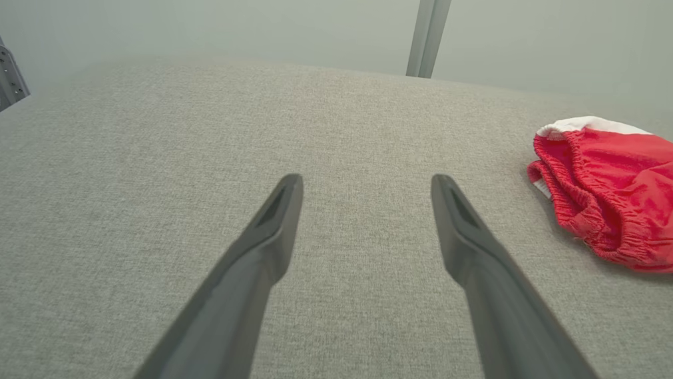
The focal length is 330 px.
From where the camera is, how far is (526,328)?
5.9 centimetres

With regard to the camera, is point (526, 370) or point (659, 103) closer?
point (526, 370)

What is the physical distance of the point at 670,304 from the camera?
19.6 cm

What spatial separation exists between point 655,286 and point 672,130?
12.74 inches

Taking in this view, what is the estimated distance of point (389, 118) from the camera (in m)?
0.337

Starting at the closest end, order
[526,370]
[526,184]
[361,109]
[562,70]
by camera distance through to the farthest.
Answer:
1. [526,370]
2. [526,184]
3. [361,109]
4. [562,70]

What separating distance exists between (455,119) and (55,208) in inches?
13.97

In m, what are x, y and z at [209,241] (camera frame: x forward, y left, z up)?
(0.212, 0.080, -0.032)

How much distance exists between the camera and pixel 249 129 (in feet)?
0.994

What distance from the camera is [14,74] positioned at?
79.6 centimetres

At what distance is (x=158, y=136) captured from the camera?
0.288m

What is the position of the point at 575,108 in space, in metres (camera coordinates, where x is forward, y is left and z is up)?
(0.409, -0.326, 0.110)

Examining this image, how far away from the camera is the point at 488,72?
2.510ft

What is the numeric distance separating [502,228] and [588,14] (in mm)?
754

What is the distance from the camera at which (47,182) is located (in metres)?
0.242

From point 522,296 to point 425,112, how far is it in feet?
1.036

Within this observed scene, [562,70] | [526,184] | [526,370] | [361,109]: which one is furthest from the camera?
[562,70]

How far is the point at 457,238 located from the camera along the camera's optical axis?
79 millimetres

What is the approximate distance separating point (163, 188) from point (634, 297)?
0.331 m

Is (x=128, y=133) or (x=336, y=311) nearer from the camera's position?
(x=336, y=311)

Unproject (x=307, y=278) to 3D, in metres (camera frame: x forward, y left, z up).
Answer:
(0.199, 0.017, -0.052)

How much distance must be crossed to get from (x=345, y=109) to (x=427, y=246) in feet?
0.606

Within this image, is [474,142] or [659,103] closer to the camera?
[474,142]
